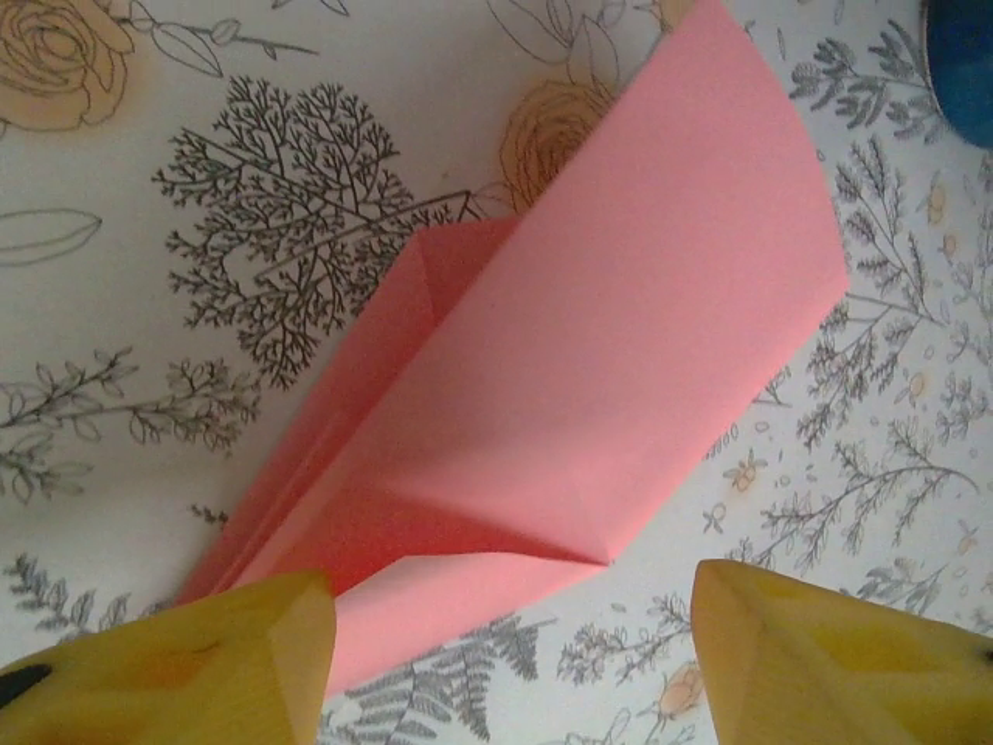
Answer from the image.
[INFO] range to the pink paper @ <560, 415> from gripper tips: 0.052 metres.
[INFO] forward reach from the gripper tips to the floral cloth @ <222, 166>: 0.049 metres.
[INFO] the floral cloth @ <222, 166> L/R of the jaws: Left.
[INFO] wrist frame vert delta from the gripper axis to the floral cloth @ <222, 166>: Up by 0.058 metres.
